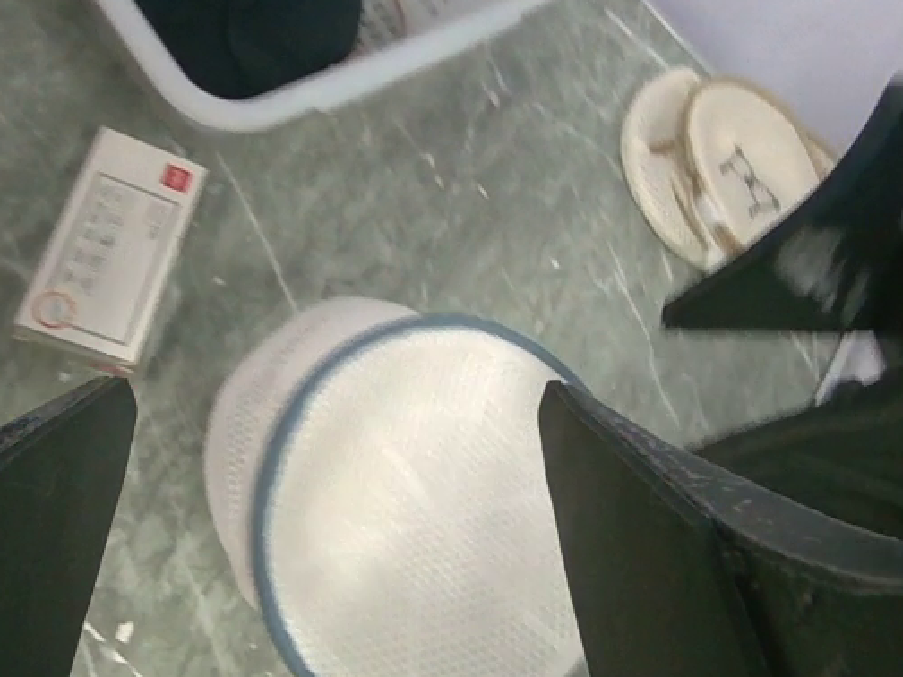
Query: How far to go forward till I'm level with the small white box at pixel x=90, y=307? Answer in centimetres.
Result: 13.9 centimetres
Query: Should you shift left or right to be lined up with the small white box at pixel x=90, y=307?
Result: Left
